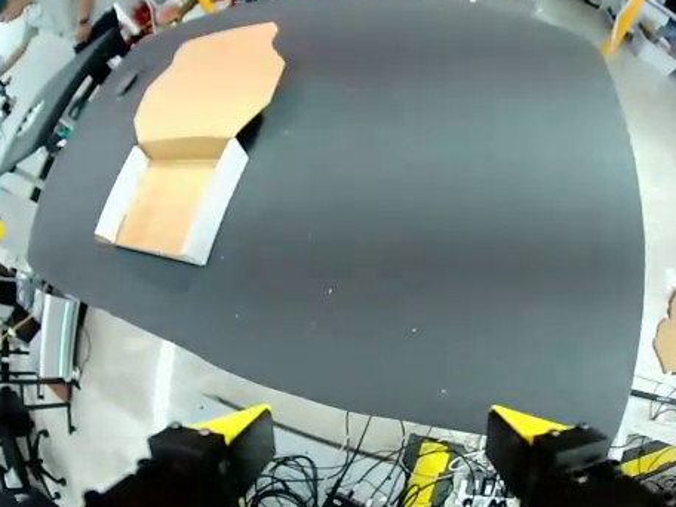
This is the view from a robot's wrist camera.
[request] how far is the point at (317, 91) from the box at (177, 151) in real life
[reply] 206 mm
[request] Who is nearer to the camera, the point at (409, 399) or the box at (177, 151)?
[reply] the point at (409, 399)
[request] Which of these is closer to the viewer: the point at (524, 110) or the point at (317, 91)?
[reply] the point at (524, 110)
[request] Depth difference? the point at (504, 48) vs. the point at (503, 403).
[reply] 126 mm
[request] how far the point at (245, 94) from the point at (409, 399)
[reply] 376 mm
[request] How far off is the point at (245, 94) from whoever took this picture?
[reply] 327 mm
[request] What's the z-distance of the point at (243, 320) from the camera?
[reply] 305 mm
